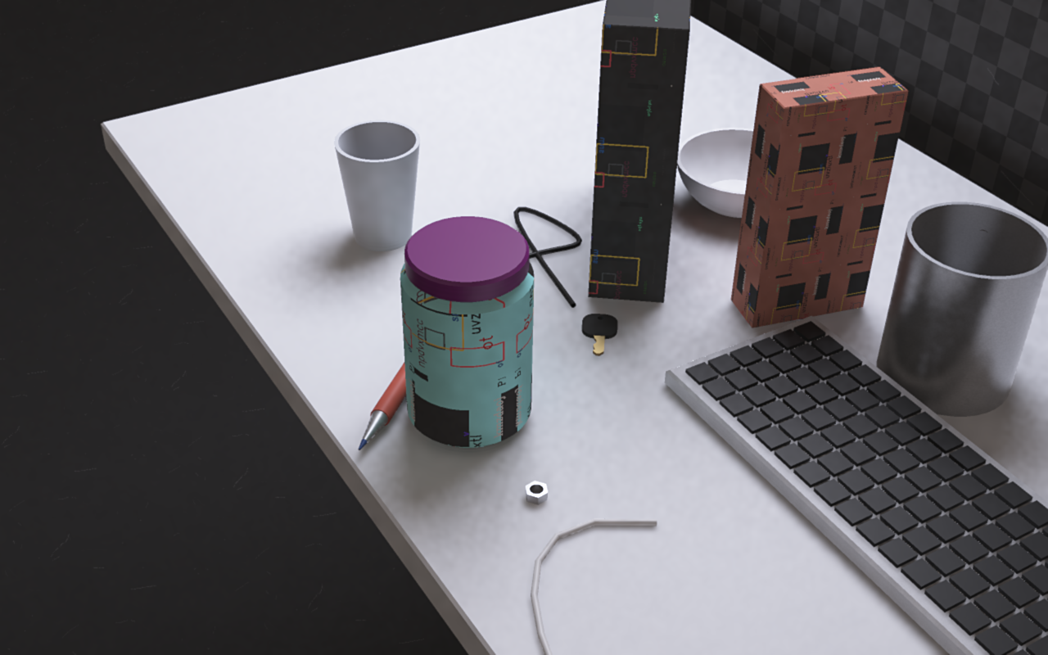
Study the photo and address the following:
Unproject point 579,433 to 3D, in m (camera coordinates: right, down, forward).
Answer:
(0.037, 0.070, 0.867)

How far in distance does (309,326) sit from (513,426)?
7.64 inches

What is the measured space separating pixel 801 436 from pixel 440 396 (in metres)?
0.233

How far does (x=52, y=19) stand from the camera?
3.074 m

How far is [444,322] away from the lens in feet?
2.584

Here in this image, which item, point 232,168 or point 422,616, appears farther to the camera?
point 422,616

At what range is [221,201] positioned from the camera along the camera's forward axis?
1.092 metres

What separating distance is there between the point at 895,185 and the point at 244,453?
3.602 feet

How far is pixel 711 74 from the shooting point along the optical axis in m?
1.292

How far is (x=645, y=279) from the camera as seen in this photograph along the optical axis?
38.32 inches

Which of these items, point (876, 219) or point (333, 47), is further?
point (333, 47)

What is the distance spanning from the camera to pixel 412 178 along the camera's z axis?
39.59 inches

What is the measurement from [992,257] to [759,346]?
170mm

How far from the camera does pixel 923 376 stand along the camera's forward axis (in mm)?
876

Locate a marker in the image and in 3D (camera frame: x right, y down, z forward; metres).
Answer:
(386, 406), at (-0.091, 0.052, 0.866)

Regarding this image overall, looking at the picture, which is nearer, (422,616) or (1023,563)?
(1023,563)

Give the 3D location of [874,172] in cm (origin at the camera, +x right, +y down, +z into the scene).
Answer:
(24.2, -10.7, 90.8)

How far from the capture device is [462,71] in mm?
1289
